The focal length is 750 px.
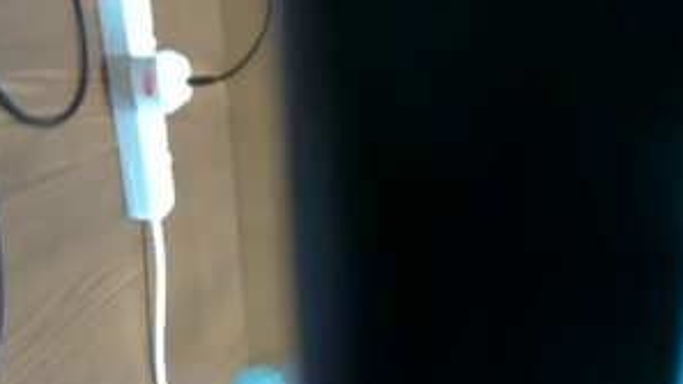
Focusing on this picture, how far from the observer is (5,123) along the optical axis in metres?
0.53

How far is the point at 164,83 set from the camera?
66.9 cm

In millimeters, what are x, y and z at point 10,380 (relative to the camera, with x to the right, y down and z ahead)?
(-217, 126, 518)

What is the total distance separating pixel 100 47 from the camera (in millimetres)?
663

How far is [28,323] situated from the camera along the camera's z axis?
0.54 metres

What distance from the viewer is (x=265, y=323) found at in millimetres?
1140

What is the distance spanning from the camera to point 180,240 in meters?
0.84

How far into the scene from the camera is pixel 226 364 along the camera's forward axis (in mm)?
989

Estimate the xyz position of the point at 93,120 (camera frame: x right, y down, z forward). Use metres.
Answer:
(-0.202, -0.058, 0.650)

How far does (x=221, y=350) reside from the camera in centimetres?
98.0

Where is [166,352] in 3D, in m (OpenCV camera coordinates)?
(-0.177, 0.167, 0.792)

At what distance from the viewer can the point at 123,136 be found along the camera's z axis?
2.274 feet
